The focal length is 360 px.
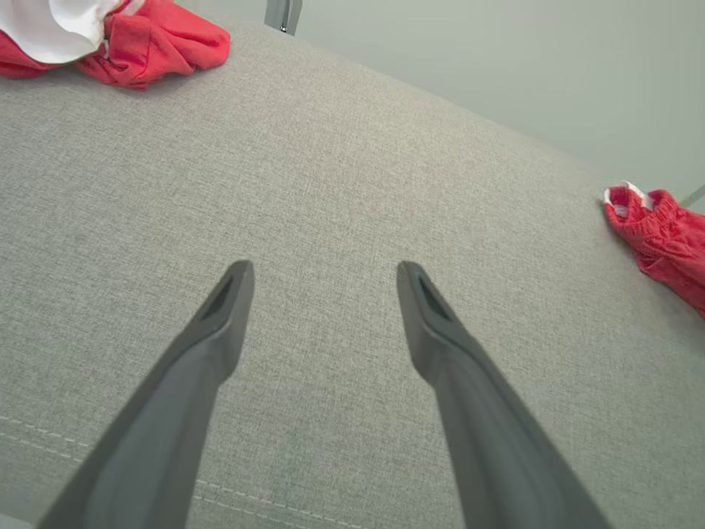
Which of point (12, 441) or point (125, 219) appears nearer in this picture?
point (12, 441)

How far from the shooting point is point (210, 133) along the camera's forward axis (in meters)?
0.237

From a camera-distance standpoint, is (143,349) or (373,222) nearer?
(143,349)

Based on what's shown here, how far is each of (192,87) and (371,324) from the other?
0.725ft

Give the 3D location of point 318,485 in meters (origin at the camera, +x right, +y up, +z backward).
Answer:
(-0.016, -0.106, -0.172)

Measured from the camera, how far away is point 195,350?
0.240 ft

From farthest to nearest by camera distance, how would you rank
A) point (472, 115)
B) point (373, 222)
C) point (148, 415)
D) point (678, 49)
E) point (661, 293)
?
point (678, 49) → point (472, 115) → point (661, 293) → point (373, 222) → point (148, 415)

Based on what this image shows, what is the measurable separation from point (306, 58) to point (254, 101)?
0.424 feet

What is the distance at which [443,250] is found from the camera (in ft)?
0.840

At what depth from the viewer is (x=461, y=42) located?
657 mm

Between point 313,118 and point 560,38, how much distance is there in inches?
23.09

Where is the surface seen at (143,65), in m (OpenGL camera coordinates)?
(-0.141, 0.135, -0.222)

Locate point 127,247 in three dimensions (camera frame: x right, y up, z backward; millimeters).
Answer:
(-121, 9, -181)

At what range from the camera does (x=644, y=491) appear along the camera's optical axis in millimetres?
230

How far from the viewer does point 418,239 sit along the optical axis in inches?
9.94

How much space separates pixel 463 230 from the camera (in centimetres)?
27.4

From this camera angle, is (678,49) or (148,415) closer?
(148,415)

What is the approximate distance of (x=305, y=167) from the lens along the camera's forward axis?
0.251 meters

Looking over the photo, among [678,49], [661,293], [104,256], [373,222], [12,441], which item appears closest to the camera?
[12,441]

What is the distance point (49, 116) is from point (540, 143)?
50.9 centimetres

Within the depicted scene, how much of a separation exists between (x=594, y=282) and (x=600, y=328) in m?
0.043

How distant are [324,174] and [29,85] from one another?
0.207 metres

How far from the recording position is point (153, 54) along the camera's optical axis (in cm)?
22.2
